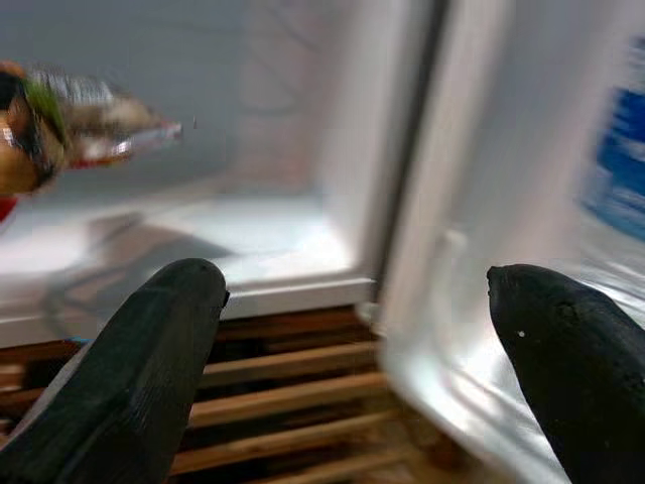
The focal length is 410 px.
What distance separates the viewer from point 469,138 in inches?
6.97

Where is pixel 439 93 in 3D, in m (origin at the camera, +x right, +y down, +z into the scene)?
(0.059, -0.071, 0.200)

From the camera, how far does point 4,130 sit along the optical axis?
0.143 metres

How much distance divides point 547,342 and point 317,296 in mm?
242

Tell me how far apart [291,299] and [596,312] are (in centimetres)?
25.2

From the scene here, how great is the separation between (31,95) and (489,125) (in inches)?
6.97

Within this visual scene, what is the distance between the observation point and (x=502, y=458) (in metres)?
0.164

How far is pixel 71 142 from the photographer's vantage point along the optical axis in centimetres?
16.1

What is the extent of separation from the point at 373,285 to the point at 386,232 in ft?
0.155

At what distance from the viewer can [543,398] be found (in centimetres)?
7.9

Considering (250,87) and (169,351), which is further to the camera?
(250,87)

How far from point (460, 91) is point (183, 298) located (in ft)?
0.515

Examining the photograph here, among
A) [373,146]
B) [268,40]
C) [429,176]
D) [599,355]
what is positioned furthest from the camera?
[268,40]

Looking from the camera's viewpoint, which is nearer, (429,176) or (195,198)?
(429,176)

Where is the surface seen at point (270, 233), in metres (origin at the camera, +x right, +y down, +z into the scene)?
(-0.045, -0.004, 0.357)

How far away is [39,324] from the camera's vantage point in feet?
0.844

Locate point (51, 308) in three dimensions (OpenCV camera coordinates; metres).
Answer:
(-0.175, 0.046, 0.263)

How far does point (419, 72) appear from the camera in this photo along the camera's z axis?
23.1cm

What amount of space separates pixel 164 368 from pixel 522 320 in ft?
0.232

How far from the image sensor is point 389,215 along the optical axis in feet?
0.920

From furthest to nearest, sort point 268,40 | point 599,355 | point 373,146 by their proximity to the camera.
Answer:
point 268,40 → point 373,146 → point 599,355

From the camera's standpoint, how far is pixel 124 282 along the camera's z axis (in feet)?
0.942

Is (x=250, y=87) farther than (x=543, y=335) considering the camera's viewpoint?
Yes
